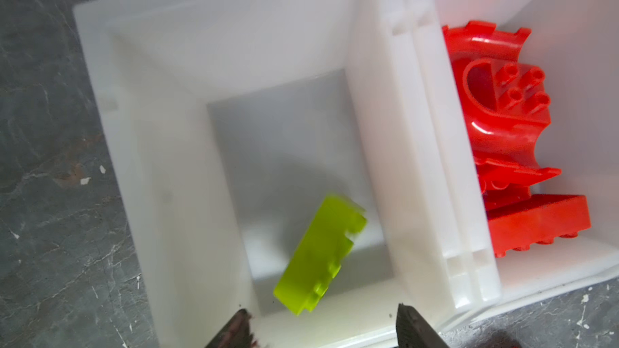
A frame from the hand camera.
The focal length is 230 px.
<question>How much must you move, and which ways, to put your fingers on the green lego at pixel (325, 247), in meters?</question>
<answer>0.000 left / 0.009 up / 0.037 forward</answer>
